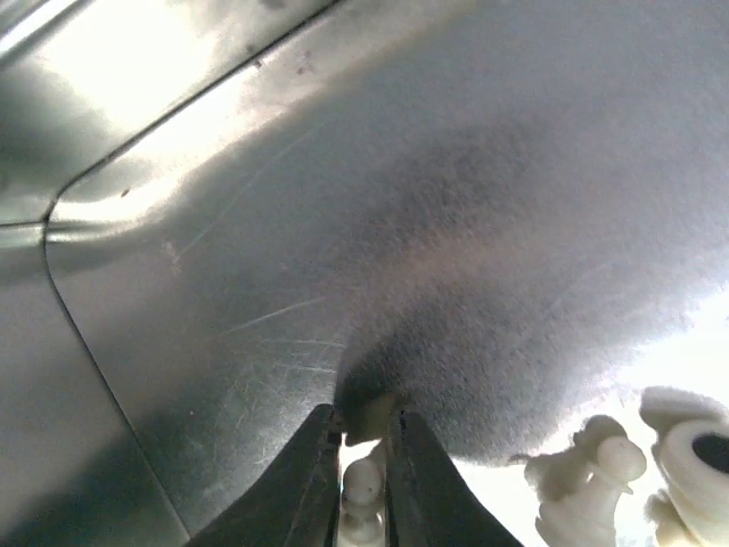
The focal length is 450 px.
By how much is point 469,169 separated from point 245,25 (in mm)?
48

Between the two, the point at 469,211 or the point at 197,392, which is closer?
the point at 469,211

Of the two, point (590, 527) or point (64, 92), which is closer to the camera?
point (64, 92)

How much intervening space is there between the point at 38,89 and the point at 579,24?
0.089 meters

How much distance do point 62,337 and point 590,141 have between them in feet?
0.404

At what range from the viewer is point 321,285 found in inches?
3.73

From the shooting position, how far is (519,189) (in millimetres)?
83

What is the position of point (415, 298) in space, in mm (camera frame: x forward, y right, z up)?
(91, 10, -5)

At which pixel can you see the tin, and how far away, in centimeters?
(478,205), 8.5 centimeters

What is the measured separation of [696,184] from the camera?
7.6 cm

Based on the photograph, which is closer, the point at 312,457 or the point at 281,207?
the point at 312,457

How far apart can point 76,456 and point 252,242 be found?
6.1 centimetres

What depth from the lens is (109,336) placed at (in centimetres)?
10.8

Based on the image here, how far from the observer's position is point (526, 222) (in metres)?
0.084

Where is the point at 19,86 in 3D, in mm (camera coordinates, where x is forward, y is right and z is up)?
(65, -51, 27)

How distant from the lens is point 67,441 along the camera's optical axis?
3.82 inches

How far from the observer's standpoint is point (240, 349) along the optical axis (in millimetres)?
102

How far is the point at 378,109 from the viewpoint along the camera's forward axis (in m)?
0.086
